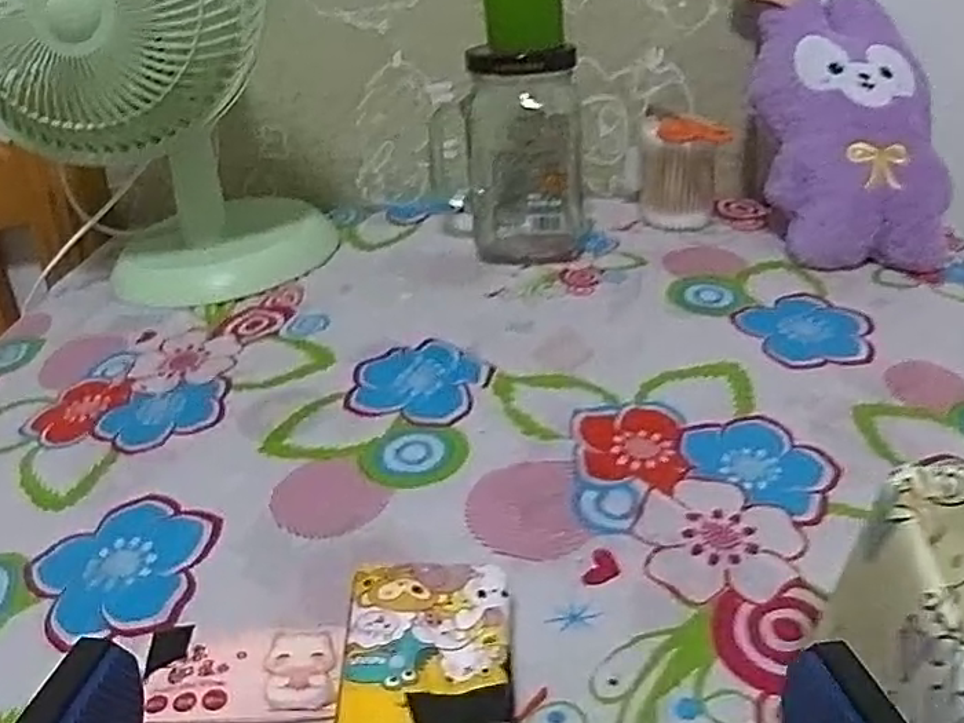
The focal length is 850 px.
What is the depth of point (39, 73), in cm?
42.3
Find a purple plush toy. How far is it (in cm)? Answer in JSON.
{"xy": [839, 84], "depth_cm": 50.3}
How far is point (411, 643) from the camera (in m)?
0.25
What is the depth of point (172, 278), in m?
0.55
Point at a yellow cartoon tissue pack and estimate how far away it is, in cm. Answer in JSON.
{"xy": [426, 680], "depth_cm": 23.8}
